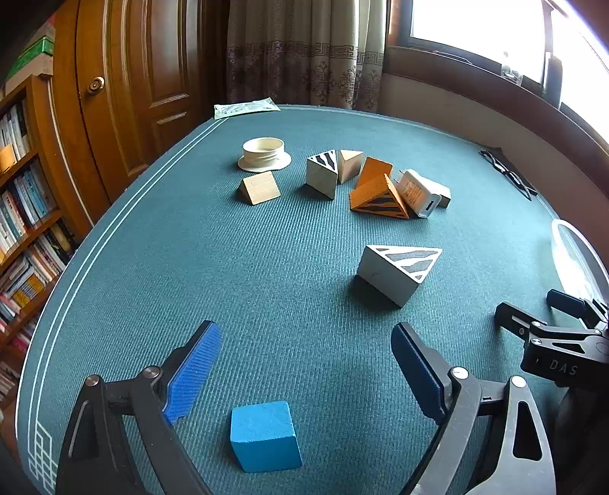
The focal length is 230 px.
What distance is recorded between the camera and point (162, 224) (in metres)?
0.188

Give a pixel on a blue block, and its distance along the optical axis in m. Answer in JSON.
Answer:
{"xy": [265, 435], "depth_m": 0.077}

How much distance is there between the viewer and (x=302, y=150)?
296mm

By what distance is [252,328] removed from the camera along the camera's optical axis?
0.433 feet

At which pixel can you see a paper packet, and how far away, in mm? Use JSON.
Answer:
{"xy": [245, 108], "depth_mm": 437}

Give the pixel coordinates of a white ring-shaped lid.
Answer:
(264, 153)

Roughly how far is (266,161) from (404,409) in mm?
261

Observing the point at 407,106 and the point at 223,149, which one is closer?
the point at 223,149

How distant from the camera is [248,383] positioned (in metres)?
0.110

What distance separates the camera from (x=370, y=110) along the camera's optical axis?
2.182ft

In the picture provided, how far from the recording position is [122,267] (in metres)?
0.154

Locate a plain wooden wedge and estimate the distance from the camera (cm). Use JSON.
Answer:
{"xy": [260, 188], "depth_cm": 21.0}

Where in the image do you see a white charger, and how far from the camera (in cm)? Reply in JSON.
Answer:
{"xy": [418, 192], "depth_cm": 19.9}

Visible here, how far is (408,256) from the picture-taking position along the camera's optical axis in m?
0.135

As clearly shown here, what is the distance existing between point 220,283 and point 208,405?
0.080 m

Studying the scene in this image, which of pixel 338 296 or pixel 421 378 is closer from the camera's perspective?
pixel 421 378

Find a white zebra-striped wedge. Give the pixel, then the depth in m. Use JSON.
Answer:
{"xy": [396, 272], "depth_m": 0.132}

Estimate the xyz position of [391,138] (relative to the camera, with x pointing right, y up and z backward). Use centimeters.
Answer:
(15.5, 21.3, -36.0)

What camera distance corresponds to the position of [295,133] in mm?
341

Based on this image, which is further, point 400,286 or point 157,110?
point 157,110

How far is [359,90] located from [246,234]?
72.9cm

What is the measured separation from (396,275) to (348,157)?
14.6cm

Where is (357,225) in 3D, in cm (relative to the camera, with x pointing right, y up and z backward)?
(4.5, 2.8, -19.6)
